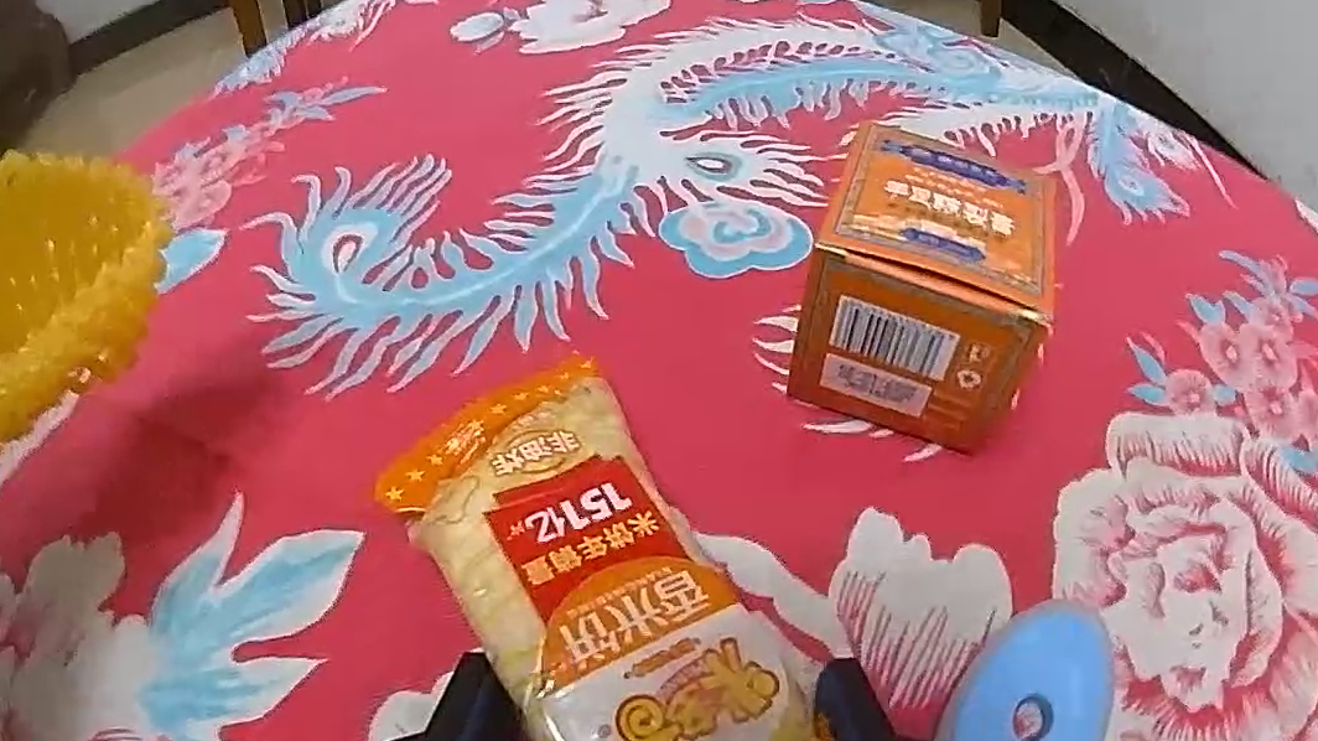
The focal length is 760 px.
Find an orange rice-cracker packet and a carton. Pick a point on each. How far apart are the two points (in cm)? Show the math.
Orange rice-cracker packet: pixel (667, 713), depth ≈ 10.3 cm
Carton: pixel (928, 310), depth ≈ 12.5 cm
Difference in the image plane ≈ 7.7 cm
Depth difference = 12.5 − 10.3 = 2.2 cm
Distance = √(difference in the image plane² + depth difference²) = √(7.7² + 2.2²) = 8.0 cm
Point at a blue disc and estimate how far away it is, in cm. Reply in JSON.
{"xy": [1025, 719], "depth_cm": 11.9}
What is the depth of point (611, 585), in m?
0.114
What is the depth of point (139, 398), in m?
0.169
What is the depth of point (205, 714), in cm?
12.5
